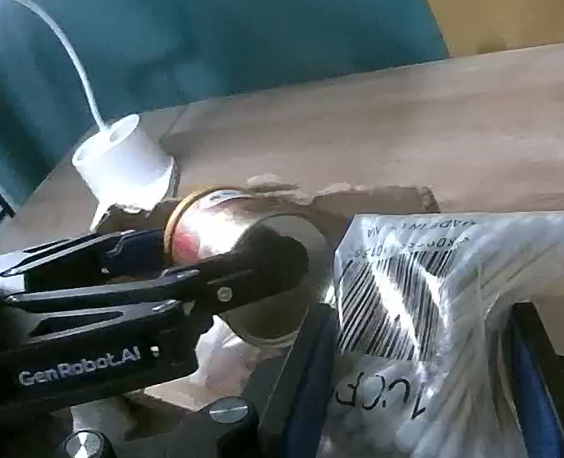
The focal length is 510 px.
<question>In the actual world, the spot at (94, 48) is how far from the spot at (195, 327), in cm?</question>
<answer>62.4 cm</answer>
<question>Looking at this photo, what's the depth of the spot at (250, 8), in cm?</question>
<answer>49.0 cm</answer>
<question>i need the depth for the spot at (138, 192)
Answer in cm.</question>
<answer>50.5 cm</answer>
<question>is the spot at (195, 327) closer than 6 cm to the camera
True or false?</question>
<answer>False</answer>
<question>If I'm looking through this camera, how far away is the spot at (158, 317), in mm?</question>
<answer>127 mm</answer>
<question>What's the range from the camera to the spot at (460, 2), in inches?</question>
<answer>15.2 in</answer>
